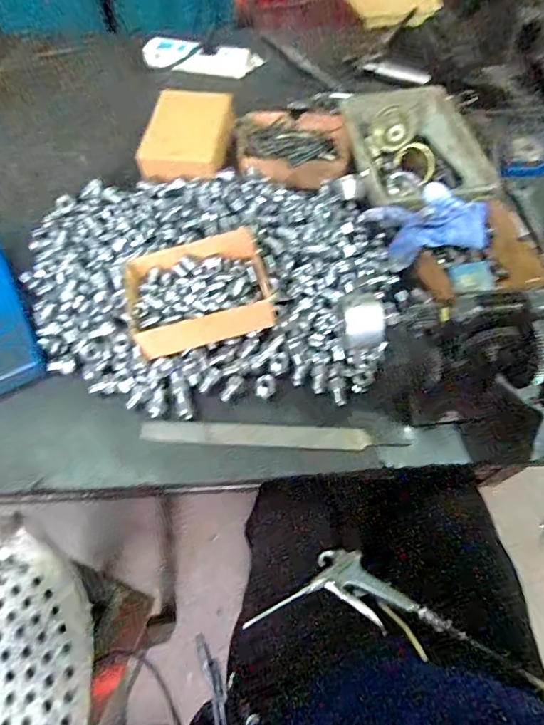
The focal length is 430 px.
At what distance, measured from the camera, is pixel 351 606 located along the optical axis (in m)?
0.522

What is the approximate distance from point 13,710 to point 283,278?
1.756 feet

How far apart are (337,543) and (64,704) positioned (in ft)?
1.125

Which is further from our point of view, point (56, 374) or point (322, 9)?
point (322, 9)

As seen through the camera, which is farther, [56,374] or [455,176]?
[455,176]

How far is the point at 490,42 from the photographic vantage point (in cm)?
86.2

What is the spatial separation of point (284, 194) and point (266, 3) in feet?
5.295

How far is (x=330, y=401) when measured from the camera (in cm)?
51.0

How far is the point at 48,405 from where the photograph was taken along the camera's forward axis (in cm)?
51.9

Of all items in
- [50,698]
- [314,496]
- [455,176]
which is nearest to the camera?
[50,698]

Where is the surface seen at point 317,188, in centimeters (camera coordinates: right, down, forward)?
(7.2, -27.4, 67.8)

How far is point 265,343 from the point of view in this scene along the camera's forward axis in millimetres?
524

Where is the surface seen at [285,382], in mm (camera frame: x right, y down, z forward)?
(17, 24, 518)

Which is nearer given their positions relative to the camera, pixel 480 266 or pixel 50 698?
pixel 50 698

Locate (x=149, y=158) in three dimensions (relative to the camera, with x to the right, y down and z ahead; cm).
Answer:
(-18.3, -30.4, 64.3)

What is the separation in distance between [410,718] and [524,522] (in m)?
0.765

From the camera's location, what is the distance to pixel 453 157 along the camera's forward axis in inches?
26.73

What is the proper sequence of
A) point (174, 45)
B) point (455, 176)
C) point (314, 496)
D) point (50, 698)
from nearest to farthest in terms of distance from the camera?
point (50, 698) < point (314, 496) < point (455, 176) < point (174, 45)

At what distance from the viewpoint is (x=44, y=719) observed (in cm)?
40.8

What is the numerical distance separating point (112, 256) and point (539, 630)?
3.873 ft

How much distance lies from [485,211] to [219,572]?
855mm

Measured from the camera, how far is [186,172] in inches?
25.76

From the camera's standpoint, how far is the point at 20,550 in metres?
0.472
